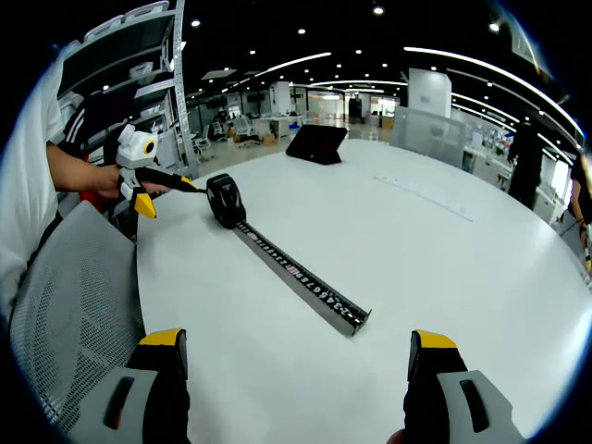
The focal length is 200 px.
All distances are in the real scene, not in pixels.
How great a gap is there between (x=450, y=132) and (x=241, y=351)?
4.244 ft

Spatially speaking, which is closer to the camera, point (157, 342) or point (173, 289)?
point (157, 342)

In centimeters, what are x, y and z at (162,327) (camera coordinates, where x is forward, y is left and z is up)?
(16.9, 16.1, -10.9)

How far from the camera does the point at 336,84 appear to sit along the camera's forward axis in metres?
4.788

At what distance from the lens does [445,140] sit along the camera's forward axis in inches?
31.00

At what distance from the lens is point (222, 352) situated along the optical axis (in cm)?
15.5

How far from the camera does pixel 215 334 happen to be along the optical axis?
0.561ft

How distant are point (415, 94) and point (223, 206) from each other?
5589 mm

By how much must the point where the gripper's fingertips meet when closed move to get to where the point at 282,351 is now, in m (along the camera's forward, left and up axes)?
(0.033, 0.020, -0.047)

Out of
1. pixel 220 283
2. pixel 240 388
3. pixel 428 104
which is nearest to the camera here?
pixel 240 388

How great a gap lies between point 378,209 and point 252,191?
279mm

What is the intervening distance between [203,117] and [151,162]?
5.901 m

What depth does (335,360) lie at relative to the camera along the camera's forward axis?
14.9 cm

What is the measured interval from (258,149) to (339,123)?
8.247 ft

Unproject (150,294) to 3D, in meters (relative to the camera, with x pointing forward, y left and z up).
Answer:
(0.209, 0.211, -0.084)

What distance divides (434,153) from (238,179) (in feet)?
3.444

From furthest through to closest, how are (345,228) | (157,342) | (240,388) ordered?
(345,228)
(240,388)
(157,342)

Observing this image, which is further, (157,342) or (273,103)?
(273,103)

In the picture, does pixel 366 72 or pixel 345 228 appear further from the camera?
pixel 366 72

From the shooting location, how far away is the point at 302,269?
0.231m

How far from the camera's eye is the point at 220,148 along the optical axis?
4.328m

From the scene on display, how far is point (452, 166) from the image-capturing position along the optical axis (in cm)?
62.8

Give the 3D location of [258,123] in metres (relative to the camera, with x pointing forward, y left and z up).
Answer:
(4.447, 1.068, 2.916)

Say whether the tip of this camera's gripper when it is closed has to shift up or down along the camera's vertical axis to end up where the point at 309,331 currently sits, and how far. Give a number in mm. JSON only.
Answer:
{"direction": "down", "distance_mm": 33}

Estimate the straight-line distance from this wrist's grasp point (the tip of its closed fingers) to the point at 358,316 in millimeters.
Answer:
71

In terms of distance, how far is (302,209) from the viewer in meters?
0.357

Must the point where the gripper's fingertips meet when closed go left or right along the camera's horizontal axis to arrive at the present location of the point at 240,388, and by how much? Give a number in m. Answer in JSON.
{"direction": "left", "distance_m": 0.055}
